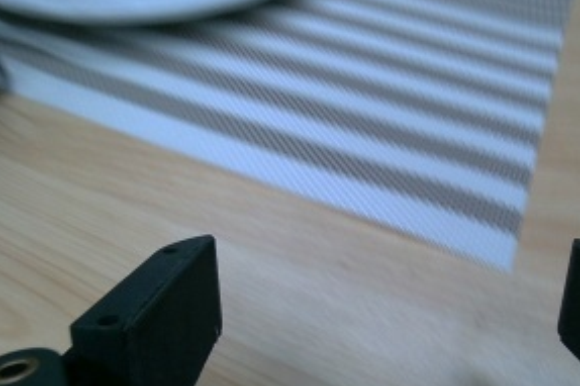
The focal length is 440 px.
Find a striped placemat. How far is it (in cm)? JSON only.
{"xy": [362, 93], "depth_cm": 18.6}
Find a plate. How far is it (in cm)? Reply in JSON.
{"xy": [188, 9], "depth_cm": 18.4}
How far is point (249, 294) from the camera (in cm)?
13.1
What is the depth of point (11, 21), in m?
0.20
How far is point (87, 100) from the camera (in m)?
0.18
